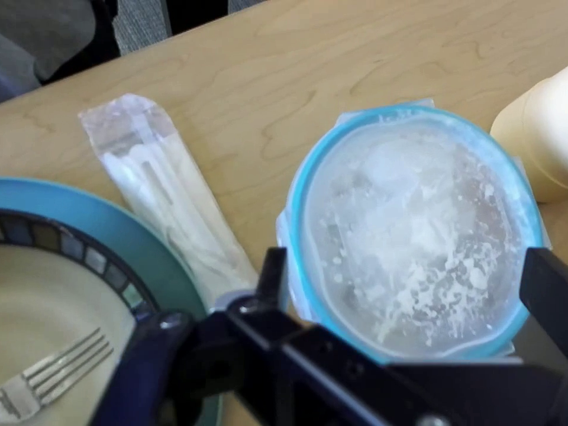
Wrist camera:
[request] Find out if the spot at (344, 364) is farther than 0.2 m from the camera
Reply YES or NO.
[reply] NO
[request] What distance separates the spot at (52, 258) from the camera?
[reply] about 0.274 m
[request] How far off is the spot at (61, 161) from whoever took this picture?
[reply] about 0.311 m
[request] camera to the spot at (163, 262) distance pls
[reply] about 0.293 m
